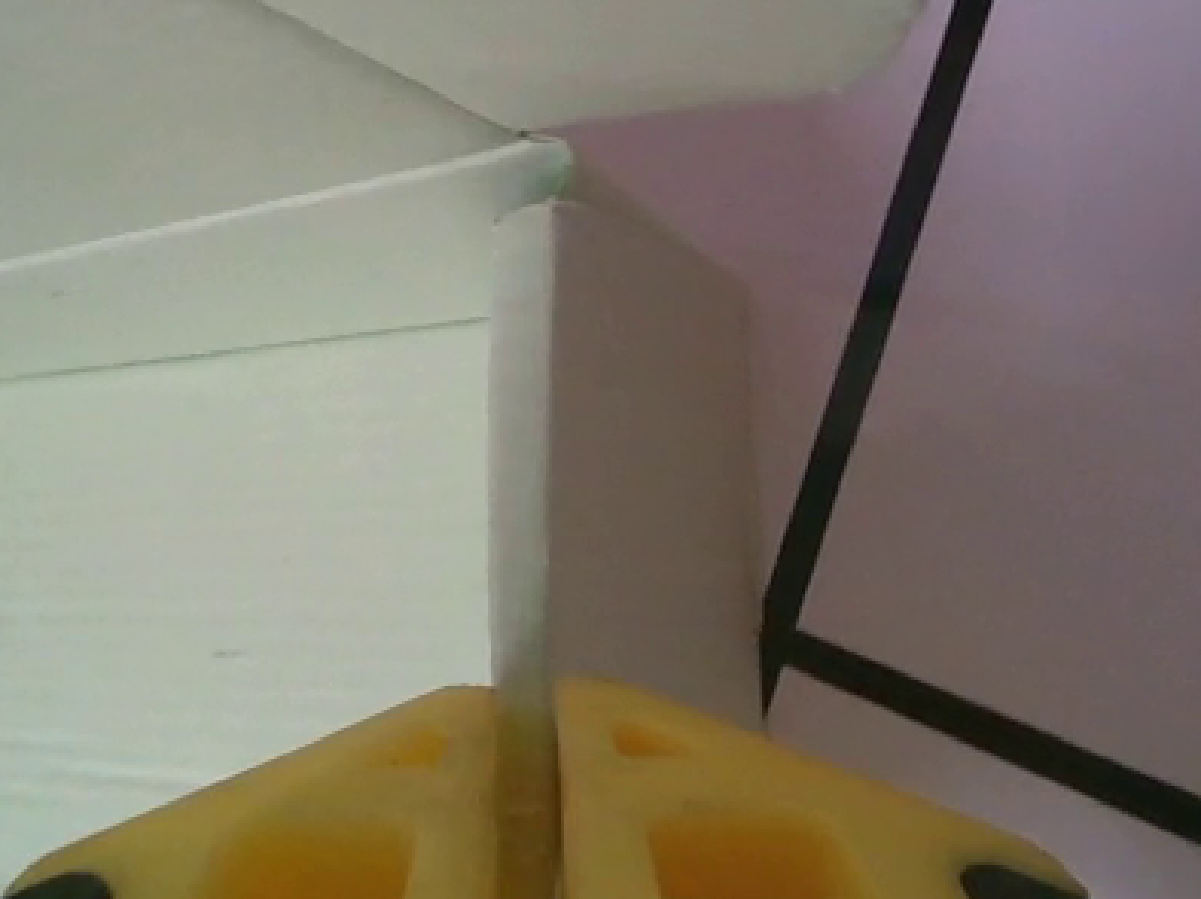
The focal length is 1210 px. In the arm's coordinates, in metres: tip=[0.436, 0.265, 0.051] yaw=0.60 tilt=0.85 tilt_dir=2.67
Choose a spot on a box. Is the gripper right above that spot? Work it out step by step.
Box: at (141, 385)
Going straight down, the gripper lands at: (707, 714)
Offset right in the picture ≈ -0.079 m
Offset up in the picture ≈ 0.043 m
Picture right, in the arm's axes = (cos(yaw), sin(yaw)) = (cos(0.60), sin(0.60)) = (0.825, 0.565)
Picture up, in the arm's axes = (-sin(yaw), cos(yaw)) = (-0.565, 0.825)
Move = offset right × picture right + offset up × picture up = -0.079 × (0.825, 0.565) + 0.043 × (-0.565, 0.825) = (-0.089, -0.009) m
Target = tip + move = (0.436, 0.265) + (-0.089, -0.009) = (0.347, 0.256) m
Distance to move = √((-0.089)² + (-0.009)²) = 0.089 m
Lined up (within 0.02 m)? 0.089 ≥ 0.02, so no
